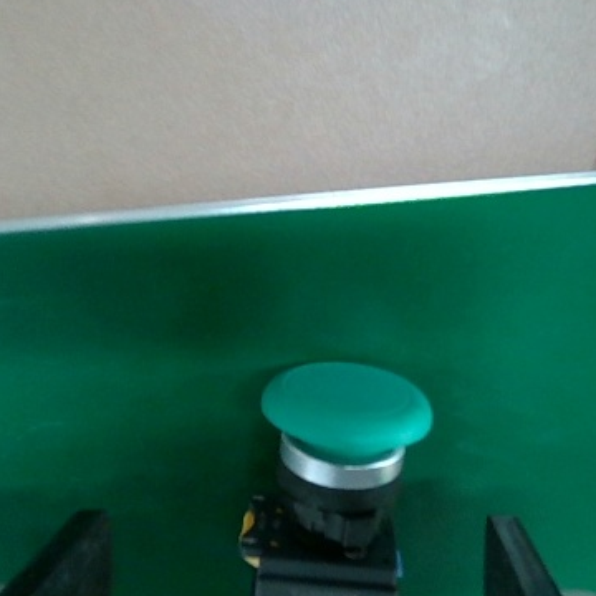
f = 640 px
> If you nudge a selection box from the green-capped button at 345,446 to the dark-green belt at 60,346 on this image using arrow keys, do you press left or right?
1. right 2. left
2.
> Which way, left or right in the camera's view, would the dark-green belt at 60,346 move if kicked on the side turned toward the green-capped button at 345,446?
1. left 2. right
1.
